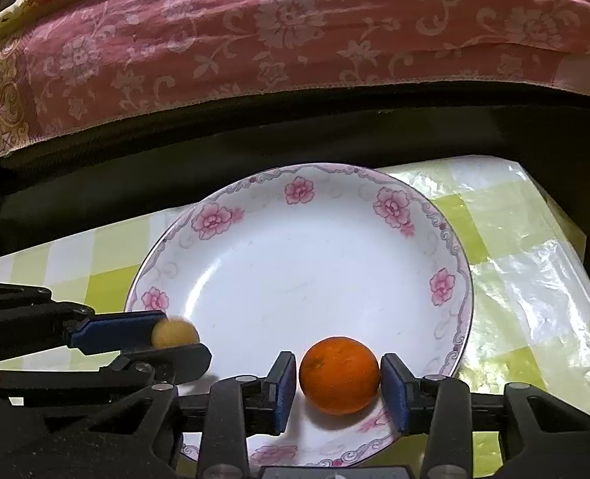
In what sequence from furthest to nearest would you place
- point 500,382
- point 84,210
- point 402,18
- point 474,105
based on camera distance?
1. point 84,210
2. point 474,105
3. point 402,18
4. point 500,382

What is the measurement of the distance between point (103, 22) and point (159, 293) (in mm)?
211

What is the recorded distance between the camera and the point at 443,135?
10.08 inches

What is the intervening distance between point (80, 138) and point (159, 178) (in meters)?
0.09

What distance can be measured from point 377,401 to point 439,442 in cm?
9.7

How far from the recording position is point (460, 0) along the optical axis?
0.649 ft

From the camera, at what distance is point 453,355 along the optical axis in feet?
0.47

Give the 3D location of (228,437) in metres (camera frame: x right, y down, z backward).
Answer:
(-0.014, 0.038, -0.068)

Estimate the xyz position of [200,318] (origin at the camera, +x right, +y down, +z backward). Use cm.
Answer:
(-5.6, 4.6, -21.9)

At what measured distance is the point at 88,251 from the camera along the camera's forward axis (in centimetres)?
29.0

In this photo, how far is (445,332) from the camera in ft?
0.52

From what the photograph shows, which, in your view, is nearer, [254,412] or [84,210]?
[254,412]

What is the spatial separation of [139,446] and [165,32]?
25.9 centimetres

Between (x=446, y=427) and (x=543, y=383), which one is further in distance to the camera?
(x=543, y=383)

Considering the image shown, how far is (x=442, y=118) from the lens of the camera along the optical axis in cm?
24.6

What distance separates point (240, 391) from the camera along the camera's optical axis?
0.09 metres

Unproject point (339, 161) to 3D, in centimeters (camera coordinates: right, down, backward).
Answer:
(3.2, -5.8, -27.8)

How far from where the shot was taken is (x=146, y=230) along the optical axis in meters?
0.29

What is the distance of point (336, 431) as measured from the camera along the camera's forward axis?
6.00 inches

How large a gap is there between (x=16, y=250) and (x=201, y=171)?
26.2cm

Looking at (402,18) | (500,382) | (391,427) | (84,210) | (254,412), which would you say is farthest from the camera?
(84,210)

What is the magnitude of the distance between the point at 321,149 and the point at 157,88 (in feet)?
0.43

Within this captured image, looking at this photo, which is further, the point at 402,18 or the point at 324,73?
the point at 324,73
